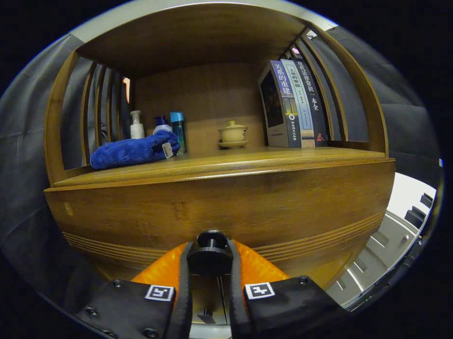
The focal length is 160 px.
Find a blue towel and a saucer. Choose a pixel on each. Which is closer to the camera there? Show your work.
Blue towel: at (133, 151), depth ≈ 26.3 cm
Saucer: at (237, 144), depth ≈ 41.1 cm
Comparison: 26.3 < 41.1
Closer to the camera: blue towel
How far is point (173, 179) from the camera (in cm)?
13.5
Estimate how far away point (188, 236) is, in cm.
14.9
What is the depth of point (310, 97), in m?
0.25
